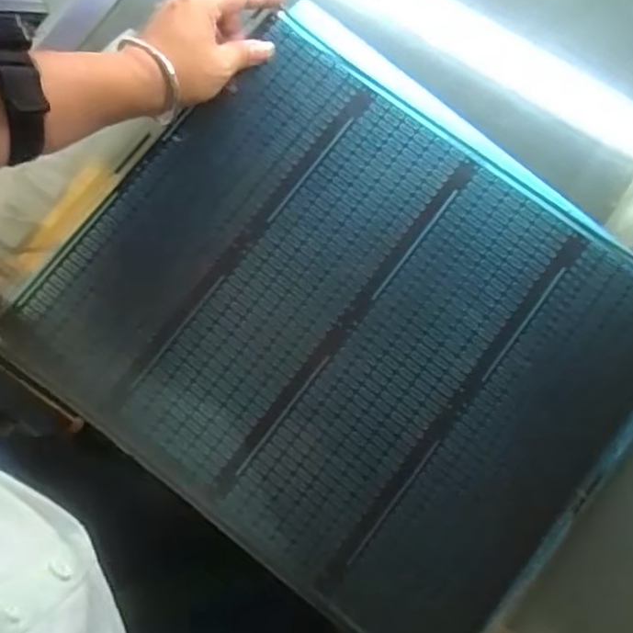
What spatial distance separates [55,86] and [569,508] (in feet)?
1.457

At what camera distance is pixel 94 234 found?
522mm

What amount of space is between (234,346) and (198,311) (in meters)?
0.039

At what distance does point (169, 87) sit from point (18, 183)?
0.560 feet

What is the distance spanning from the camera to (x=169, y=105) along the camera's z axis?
0.496 meters

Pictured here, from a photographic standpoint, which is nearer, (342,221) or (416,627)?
(416,627)

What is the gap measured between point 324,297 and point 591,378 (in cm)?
21.0

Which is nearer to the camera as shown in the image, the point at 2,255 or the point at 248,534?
the point at 248,534

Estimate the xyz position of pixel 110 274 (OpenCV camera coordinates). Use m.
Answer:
(-0.158, -0.033, 0.525)

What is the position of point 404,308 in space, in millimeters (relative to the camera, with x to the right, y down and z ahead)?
(68, -6, 509)

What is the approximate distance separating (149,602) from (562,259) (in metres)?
0.666

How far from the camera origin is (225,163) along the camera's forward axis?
1.749 ft

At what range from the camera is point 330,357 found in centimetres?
50.7

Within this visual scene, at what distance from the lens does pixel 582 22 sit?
0.545 meters

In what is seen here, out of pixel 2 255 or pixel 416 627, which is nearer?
pixel 416 627

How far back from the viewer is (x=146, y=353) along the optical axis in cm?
52.0

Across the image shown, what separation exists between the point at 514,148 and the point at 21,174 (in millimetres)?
405

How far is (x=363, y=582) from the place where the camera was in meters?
0.479

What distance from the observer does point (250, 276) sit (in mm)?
524

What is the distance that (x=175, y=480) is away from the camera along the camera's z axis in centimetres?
50.3

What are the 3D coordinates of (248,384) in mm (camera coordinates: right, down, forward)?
(-51, 52, 511)
